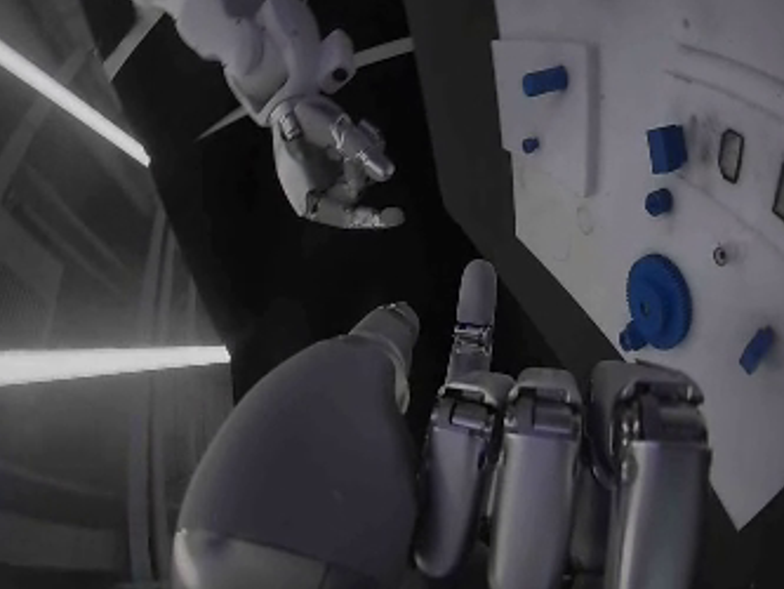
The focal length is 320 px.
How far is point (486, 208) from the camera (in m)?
0.55
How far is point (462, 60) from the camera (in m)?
0.41
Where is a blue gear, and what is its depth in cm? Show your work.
Position in the image: (658, 298)
Endpoints: (657, 347), (661, 255)
Span in the image = sqrt((661 - 657)**2 + (347 - 255)**2) = 92 px
True span ~ 5.8 cm
Depth = focal length * true span / span in the image = 320 * 5.8 / 92 = 20.2 cm
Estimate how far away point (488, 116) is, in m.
0.40
